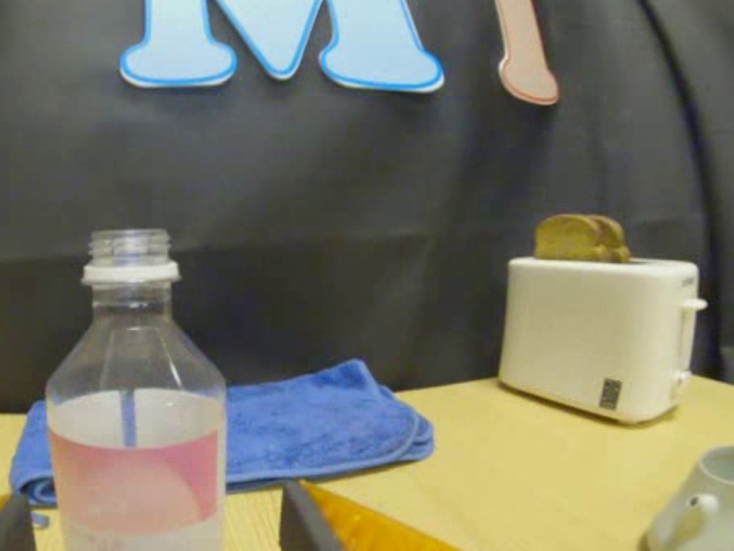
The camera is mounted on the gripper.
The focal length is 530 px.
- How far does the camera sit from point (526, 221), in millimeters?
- I'd say 665 millimeters.
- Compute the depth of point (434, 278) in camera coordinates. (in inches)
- 23.8 inches.
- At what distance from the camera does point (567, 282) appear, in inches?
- It's roughly 20.5 inches from the lens.
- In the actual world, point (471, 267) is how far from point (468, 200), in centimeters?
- 8.8 centimeters
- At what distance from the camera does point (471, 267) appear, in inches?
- 25.0 inches, roughly.
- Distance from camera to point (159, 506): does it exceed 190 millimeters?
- nope
